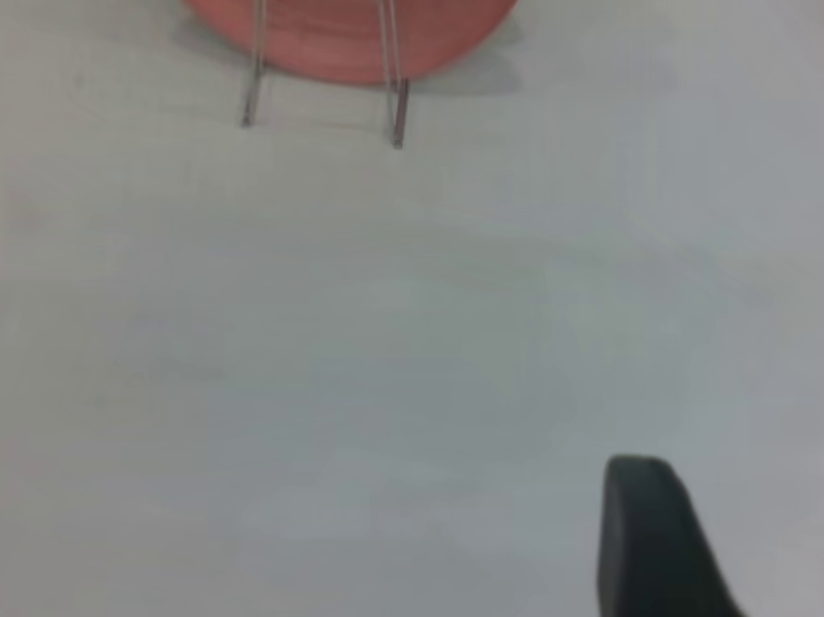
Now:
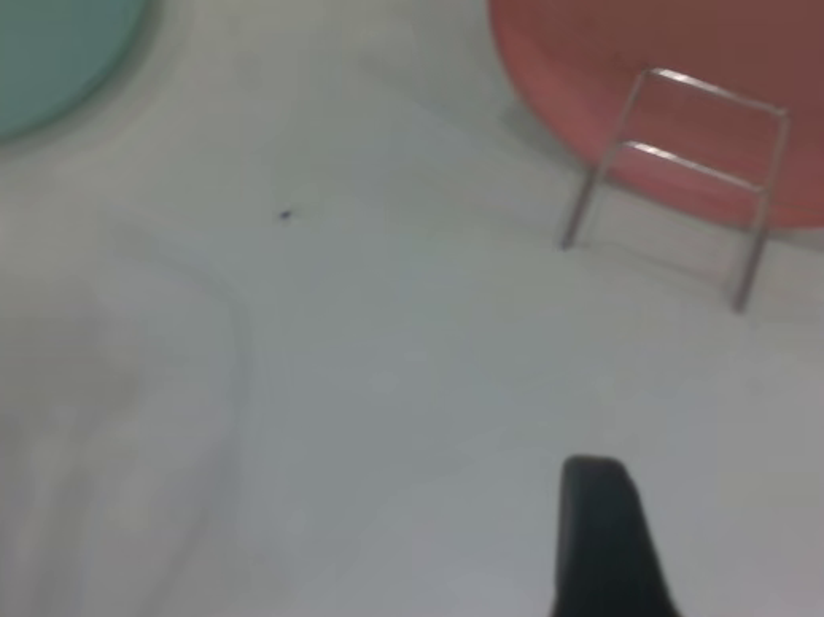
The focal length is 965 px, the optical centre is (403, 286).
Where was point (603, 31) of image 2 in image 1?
out of view
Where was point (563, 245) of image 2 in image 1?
[245, 123]
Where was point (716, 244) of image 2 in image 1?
[370, 103]
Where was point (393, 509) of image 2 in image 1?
[133, 360]
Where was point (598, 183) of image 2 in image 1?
[264, 71]
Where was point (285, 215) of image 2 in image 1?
out of view
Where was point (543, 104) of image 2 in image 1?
[198, 2]
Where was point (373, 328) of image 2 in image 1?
[81, 219]
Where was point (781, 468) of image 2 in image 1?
[457, 251]
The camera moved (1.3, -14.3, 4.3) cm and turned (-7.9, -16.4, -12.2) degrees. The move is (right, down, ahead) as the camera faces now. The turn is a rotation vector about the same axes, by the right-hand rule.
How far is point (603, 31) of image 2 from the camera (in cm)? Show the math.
Match in image 1: out of view, so can't triangulate
Depth ≈ 45.0 cm
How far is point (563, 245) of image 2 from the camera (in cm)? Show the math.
Match in image 1: (245, 123)
Lens distortion: small
Without the rotation = (245, 123) rotated by (7.9, 16.4, 12.2) degrees = (575, -19)
Parallax in y = -19 - 245 = -264 px
Pixels from centre = -19 - 286 = -305 px
Depth = (focal length · move down - pixels from centre · move ahead) / parallax = (965 · (-14.3) - (-305) · 4.3) / (-264) = (-13799.5 - (-1311.5)) / (-264) = -12488 / (-264) = 47.3 cm
